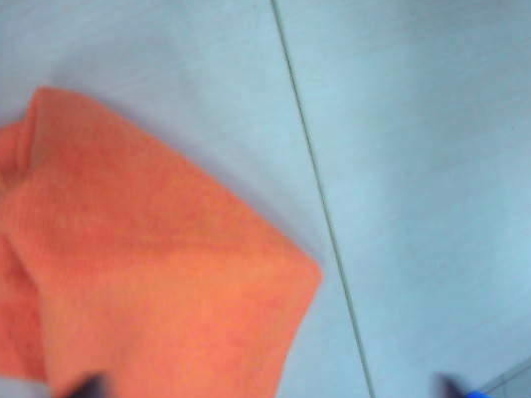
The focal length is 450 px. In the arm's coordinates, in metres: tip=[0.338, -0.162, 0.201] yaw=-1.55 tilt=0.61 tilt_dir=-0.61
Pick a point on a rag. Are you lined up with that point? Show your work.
Rag: at (137, 287)
Spot straight below the gripper: (182, 259)
Gap right in the picture ≈ -0.021 m
Gap up in the picture ≈ -0.014 m
Picture right, in the arm's axes = (cos(yaw), sin(yaw)) = (cos(-1.55), sin(-1.55)) = (0.021, -1.000)
Picture up, in the arm's axes = (-sin(yaw), cos(yaw)) = (1.000, 0.021)
Move = gap right * picture right + gap up * picture up = -0.021 * (0.021, -1.000) + (-0.014) * (1.000, 0.021) = (-0.014, 0.021) m
Target = tip + move = (0.338, -0.162) + (-0.014, 0.021) = (0.324, -0.141) m
Length of the move = sqrt((-0.014)^2 + 0.021^2) = 0.025 m
Lined up (within 0.02 m)? 0.025 >= 0.02, so no
